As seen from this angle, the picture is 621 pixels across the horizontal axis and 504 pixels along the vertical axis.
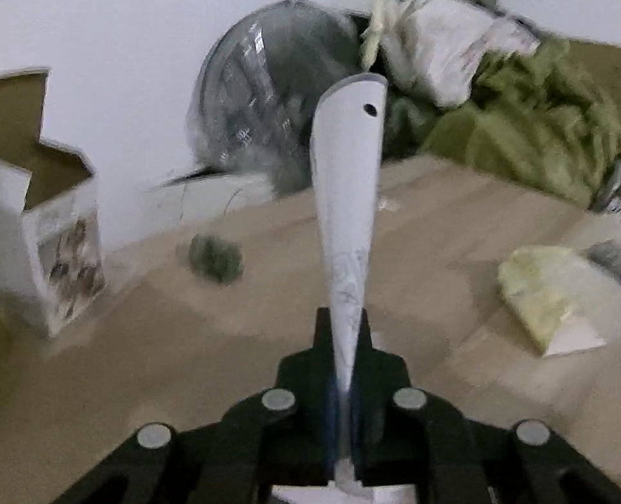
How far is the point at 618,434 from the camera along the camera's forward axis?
21.6 centimetres

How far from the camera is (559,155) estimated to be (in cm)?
64.4

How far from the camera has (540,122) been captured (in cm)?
68.7

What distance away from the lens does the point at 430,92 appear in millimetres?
802

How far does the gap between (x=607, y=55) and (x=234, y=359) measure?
6.420 ft

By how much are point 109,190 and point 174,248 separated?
0.946 ft

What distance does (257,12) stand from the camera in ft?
2.155

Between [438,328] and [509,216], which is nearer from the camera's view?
[438,328]

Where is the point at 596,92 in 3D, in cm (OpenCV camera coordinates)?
(88.8, -48.1, 93.0)

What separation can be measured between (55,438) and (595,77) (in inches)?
82.28

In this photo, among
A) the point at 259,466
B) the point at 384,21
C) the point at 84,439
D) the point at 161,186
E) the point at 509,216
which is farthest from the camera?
the point at 384,21

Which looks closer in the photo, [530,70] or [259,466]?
[259,466]

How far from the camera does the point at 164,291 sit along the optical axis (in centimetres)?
37.9

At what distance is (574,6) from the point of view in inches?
50.97

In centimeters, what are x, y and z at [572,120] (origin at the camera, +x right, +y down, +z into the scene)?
(54.6, -26.4, 66.6)

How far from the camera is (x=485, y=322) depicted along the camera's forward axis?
347 mm

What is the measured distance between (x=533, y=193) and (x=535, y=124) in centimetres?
17.6

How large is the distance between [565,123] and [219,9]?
741 mm

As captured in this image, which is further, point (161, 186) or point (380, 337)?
point (161, 186)

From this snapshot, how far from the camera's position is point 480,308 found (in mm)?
366

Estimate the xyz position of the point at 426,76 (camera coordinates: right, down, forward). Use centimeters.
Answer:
(25.4, -38.7, 79.3)

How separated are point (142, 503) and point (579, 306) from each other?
344 millimetres

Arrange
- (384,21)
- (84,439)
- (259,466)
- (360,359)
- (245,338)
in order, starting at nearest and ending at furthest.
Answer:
(259,466) → (360,359) → (84,439) → (245,338) → (384,21)
